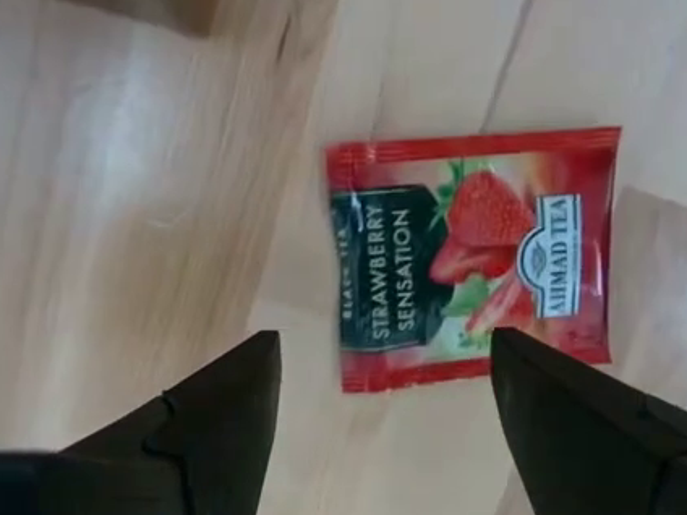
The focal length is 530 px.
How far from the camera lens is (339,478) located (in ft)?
0.493

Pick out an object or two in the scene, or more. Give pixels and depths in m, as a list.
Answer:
- red sachet (477, 256): 0.138 m

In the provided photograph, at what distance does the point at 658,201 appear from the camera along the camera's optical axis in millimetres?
144

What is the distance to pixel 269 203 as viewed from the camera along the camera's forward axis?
133 mm

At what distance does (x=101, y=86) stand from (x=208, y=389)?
84 mm

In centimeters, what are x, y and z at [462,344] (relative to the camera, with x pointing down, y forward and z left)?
(2.4, 14.4, -3.3)

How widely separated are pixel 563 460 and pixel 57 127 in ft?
0.415

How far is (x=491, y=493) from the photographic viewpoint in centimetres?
15.7

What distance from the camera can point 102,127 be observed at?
0.125m

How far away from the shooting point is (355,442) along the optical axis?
0.487 ft

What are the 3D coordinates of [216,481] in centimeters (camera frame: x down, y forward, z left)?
(3.0, 6.9, 1.7)

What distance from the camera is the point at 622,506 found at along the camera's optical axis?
0.213ft

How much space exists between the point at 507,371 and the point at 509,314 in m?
0.049

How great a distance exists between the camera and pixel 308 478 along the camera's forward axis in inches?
5.88

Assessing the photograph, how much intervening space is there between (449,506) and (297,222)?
97 mm
